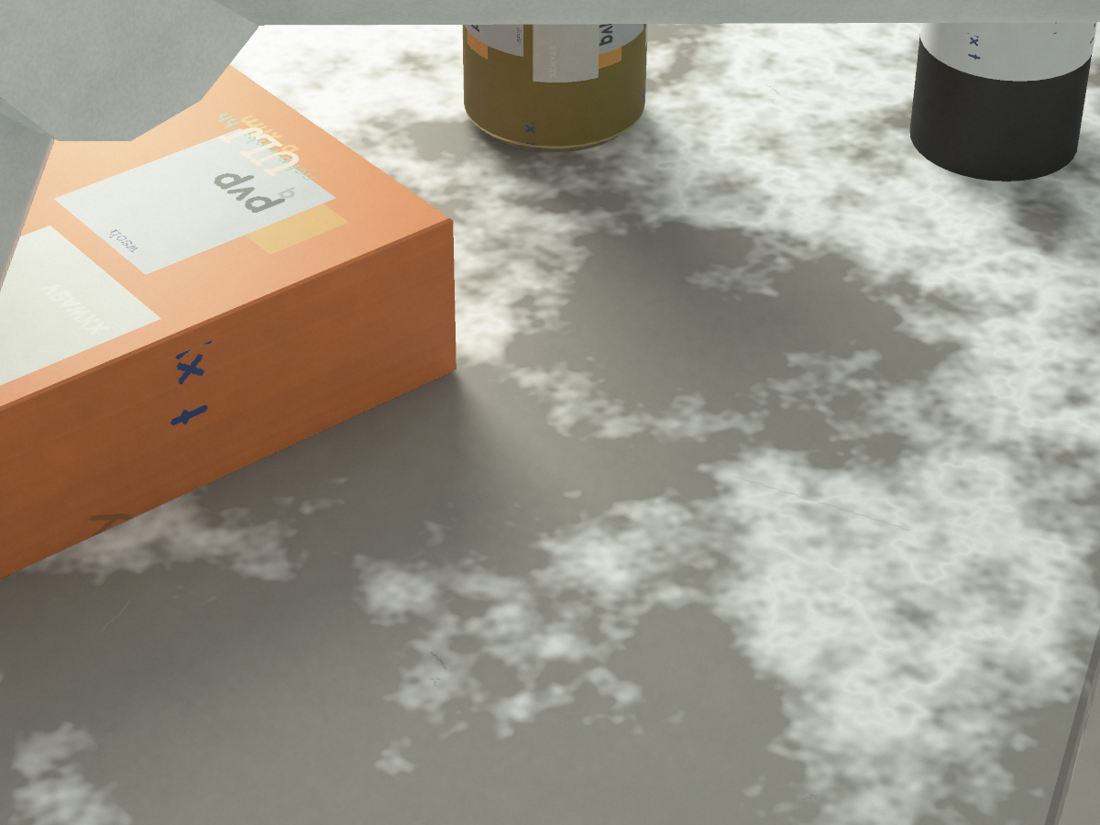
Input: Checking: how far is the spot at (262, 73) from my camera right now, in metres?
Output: 0.928 m
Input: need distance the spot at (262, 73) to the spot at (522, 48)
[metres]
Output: 0.121 m
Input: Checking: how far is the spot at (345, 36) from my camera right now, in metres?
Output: 0.951 m
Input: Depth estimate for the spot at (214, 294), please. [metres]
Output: 0.710 m
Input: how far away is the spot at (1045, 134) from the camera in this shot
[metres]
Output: 0.860 m
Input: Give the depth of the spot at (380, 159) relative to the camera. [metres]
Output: 0.878 m
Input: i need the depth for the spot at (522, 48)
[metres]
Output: 0.856 m
